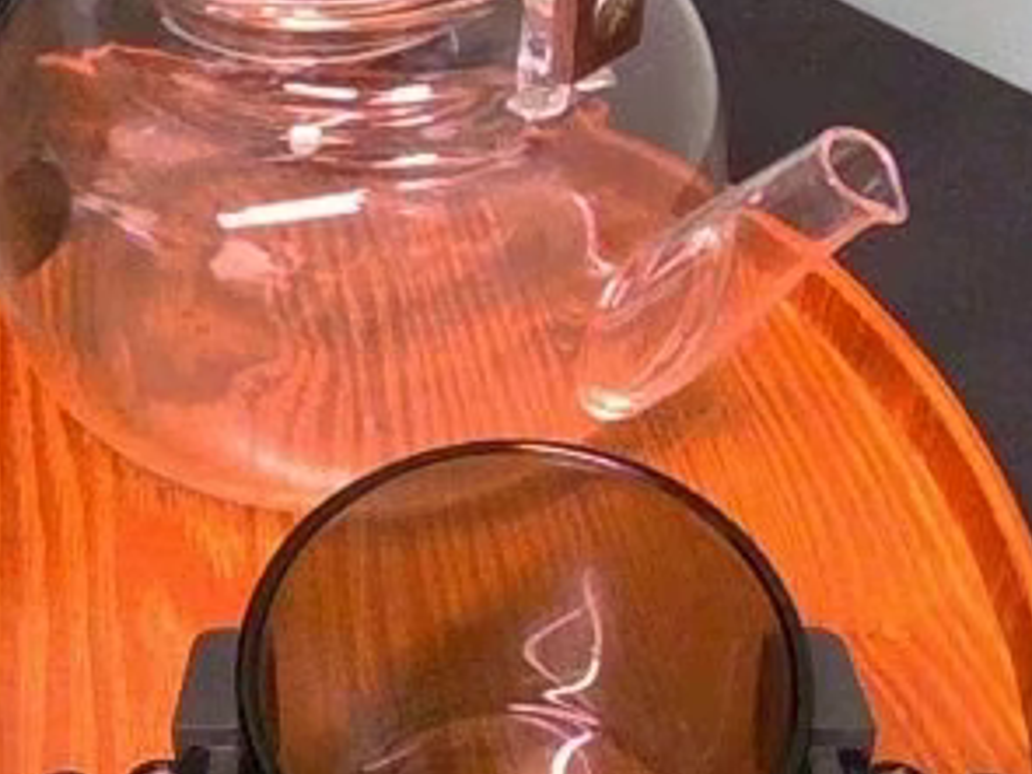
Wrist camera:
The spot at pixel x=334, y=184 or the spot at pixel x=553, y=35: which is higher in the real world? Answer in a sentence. It's the spot at pixel x=553, y=35.
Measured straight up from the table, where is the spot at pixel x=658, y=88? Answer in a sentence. It's 0.074 m up.
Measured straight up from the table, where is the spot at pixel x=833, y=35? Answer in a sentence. Its height is 0.000 m.
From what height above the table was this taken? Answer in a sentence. It's 0.193 m up.
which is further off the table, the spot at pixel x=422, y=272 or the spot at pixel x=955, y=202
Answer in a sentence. The spot at pixel x=422, y=272 is higher.
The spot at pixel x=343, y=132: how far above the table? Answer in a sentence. Its height is 0.078 m.
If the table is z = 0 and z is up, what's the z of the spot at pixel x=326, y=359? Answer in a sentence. Its height is 0.046 m.
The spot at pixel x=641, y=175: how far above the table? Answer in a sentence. Its height is 0.066 m.
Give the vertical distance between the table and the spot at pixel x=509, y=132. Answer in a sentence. Its height is 0.077 m.
